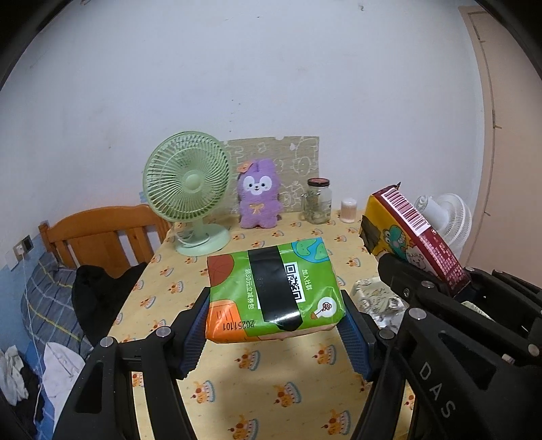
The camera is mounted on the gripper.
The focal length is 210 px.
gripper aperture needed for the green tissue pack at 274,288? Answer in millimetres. around 67 mm
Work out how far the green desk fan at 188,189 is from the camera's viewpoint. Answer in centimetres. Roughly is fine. around 43 cm
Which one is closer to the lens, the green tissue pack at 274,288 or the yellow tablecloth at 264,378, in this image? the green tissue pack
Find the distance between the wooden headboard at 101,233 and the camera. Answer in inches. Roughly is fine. around 28 in
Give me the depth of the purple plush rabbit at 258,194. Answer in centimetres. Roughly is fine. around 64 cm
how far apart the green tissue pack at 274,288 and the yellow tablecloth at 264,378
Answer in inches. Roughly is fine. around 9 in
